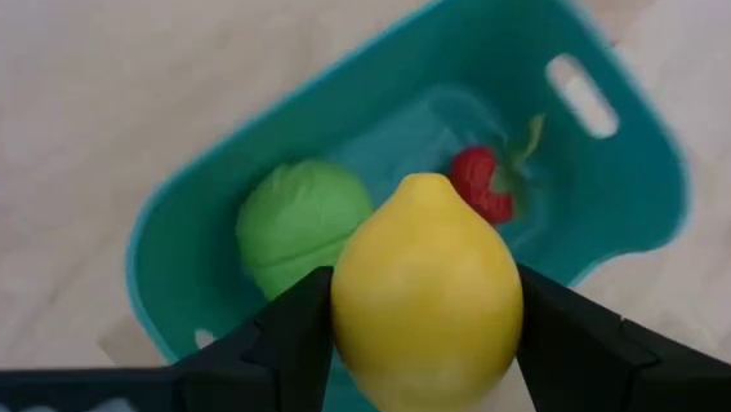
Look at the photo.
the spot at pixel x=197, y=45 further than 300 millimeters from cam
no

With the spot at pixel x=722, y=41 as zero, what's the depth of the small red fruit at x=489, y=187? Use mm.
roughly -58 millimeters

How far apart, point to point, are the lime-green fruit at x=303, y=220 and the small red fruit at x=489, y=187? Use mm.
roughly 72 millimeters

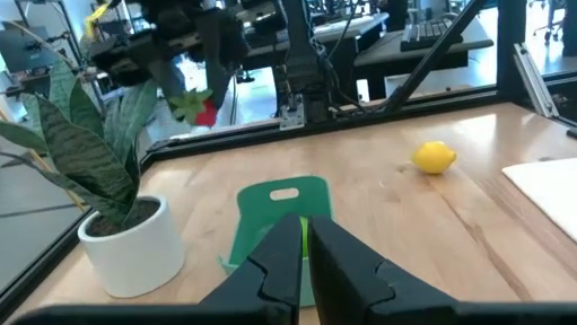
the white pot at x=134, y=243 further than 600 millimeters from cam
no

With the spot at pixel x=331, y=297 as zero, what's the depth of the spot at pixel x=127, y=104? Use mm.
roughly 276 millimeters

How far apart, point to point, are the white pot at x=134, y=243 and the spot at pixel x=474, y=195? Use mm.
roughly 379 millimeters

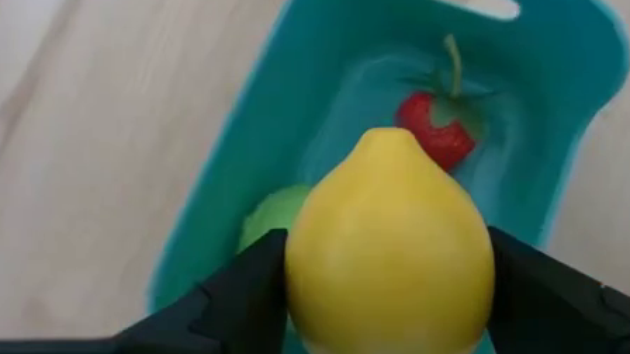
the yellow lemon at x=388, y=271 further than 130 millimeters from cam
no

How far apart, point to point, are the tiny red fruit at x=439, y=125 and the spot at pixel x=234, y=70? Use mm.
roughly 102 millimeters

